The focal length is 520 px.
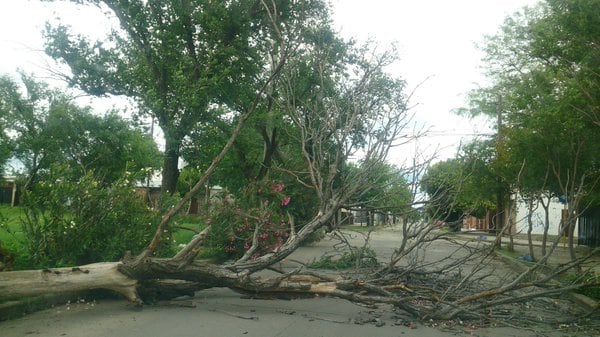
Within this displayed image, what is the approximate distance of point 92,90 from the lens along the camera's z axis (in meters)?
14.2

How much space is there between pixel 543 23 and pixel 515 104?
3587 millimetres

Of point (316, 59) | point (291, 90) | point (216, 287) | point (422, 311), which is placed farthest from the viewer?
point (316, 59)

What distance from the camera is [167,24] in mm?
13625

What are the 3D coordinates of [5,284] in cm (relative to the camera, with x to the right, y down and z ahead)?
(-370, 146, 654)

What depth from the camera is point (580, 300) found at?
367 inches

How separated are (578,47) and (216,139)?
403 inches

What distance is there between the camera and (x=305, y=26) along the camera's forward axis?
15.5 metres

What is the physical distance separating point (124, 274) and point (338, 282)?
123 inches

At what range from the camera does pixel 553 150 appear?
38.5ft

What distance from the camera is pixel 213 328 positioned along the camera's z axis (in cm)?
661

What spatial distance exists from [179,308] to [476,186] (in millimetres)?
15141

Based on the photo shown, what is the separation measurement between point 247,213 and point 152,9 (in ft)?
19.4

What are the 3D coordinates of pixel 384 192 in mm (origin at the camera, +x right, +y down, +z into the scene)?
(1790, 508, 11031)

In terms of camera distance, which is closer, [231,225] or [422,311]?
[422,311]

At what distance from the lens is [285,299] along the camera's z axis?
8164mm

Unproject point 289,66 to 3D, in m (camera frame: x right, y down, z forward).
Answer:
(-0.28, -2.70, 13.80)

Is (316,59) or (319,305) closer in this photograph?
(319,305)

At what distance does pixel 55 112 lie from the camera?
2453 cm

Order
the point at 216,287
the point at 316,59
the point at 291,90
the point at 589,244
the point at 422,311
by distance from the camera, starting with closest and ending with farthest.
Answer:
the point at 422,311 < the point at 216,287 < the point at 291,90 < the point at 316,59 < the point at 589,244

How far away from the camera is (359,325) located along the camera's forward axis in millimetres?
7152

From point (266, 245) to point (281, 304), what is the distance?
4.51 meters

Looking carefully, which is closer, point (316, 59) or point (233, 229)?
point (233, 229)
